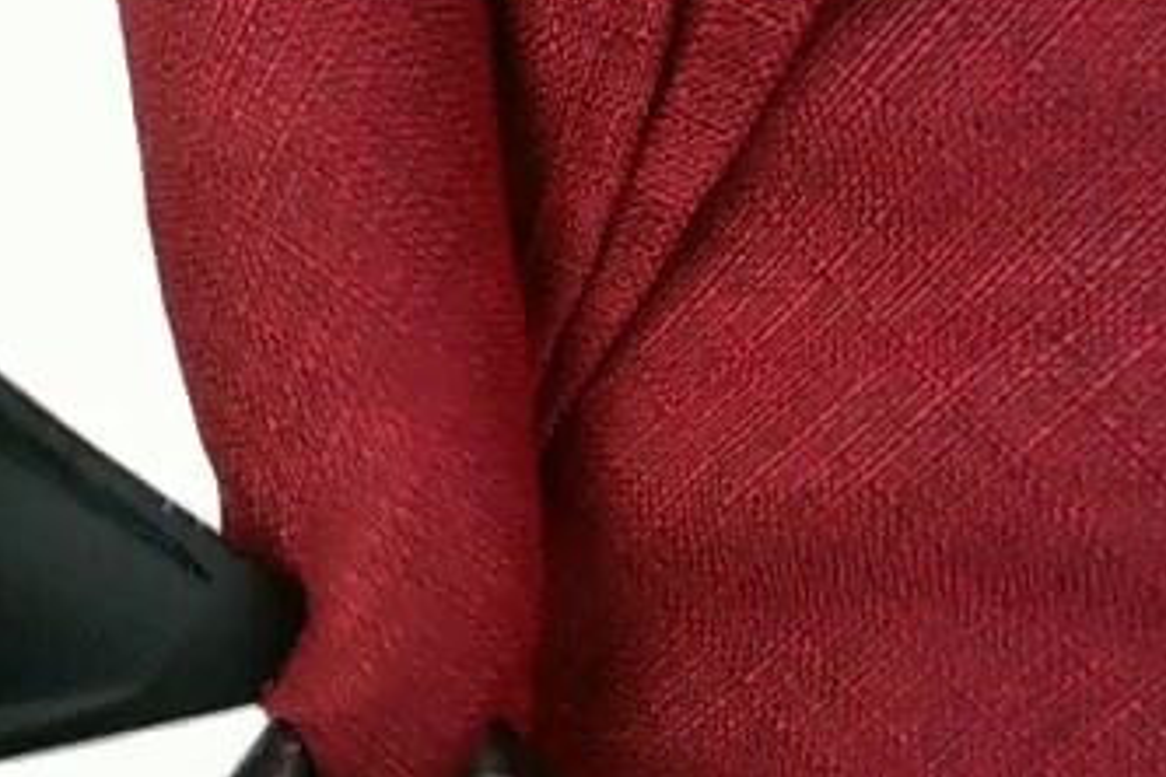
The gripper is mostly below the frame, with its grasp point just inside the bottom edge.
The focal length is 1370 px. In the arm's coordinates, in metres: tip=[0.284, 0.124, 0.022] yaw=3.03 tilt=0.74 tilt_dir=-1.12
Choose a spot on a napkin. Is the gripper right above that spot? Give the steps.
Napkin: at (975, 425)
Going straight down, the gripper lands at: (389, 757)
Gap right in the picture ≈ 0.055 m
Gap up in the picture ≈ 0.038 m
Picture right, in the arm's axes = (cos(yaw), sin(yaw)) = (cos(3.03), sin(3.03)) = (-0.994, 0.111)
Picture up, in the arm's axes = (-sin(yaw), cos(yaw)) = (-0.111, -0.994)
Move = gap right * picture right + gap up * picture up = 0.055 * (-0.994, 0.111) + 0.038 * (-0.111, -0.994) = (-0.059, -0.032) m
Target = tip + move = (0.284, 0.124) + (-0.059, -0.032) = (0.225, 0.092) m
Distance to move = sqrt((-0.059)^2 + (-0.032)^2) = 0.067 m
Lined up (within 0.02 m)? 0.067 >= 0.02, so no
